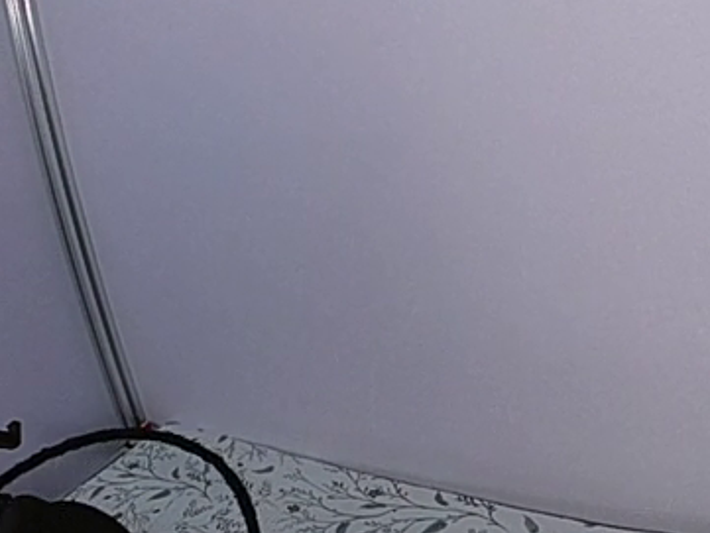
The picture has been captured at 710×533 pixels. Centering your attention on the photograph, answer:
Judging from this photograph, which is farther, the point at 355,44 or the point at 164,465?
the point at 164,465

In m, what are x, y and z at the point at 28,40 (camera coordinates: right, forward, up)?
(-0.429, 0.781, 0.302)

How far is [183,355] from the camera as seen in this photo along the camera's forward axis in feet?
2.84

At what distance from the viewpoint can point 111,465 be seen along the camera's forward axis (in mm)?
853

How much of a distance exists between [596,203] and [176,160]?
0.46 m

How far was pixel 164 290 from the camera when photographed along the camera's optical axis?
83.7 cm

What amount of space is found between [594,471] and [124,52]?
68.6 cm

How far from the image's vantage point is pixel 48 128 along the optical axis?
820 mm

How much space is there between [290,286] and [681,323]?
0.40m

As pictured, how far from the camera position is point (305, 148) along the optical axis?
64.9 cm

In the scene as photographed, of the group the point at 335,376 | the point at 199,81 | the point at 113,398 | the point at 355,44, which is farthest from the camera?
the point at 113,398

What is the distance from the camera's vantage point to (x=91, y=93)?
778mm

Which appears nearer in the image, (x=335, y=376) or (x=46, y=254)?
(x=335, y=376)

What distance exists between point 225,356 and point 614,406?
470mm

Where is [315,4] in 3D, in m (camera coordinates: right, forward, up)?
(-0.035, 0.586, 0.241)

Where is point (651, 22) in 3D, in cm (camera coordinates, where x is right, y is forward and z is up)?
(22.4, 45.0, 18.5)

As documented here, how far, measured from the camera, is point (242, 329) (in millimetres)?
785

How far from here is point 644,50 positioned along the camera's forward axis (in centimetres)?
46.1

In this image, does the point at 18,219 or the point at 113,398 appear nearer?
the point at 18,219

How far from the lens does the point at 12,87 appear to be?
2.572 feet

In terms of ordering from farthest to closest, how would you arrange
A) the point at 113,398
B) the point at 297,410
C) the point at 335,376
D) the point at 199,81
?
the point at 113,398
the point at 297,410
the point at 335,376
the point at 199,81

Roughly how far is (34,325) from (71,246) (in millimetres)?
121

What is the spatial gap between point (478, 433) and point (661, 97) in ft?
1.24
